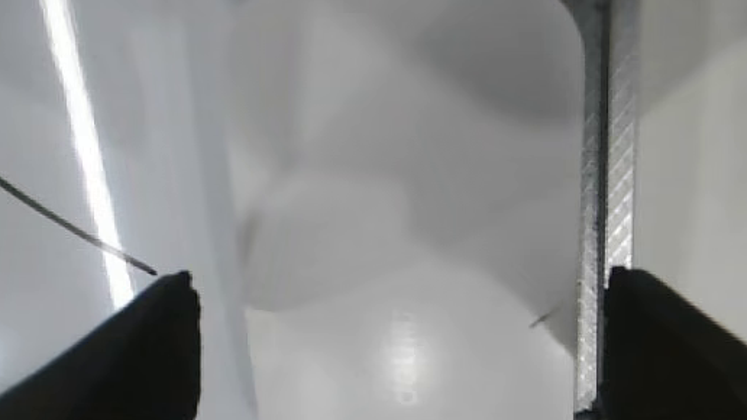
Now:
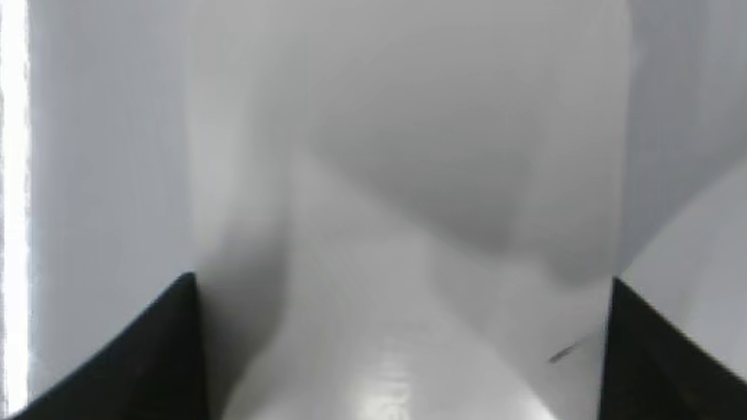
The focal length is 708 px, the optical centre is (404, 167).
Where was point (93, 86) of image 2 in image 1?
out of view
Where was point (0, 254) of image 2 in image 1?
out of view
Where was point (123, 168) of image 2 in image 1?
out of view
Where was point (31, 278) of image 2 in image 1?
out of view
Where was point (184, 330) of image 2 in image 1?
on the gripper
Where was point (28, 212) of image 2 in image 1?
out of view
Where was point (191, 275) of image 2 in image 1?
on the gripper
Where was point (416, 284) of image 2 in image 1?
out of view
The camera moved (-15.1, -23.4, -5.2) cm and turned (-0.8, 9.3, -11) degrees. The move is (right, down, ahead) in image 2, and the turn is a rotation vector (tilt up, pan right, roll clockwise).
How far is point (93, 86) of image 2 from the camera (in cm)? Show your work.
Same point in image 1: out of view, so can't triangulate
Depth by eye ≈ 12.2 cm
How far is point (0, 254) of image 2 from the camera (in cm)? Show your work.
Same point in image 1: out of view, so can't triangulate
Depth by eye ≈ 13.5 cm
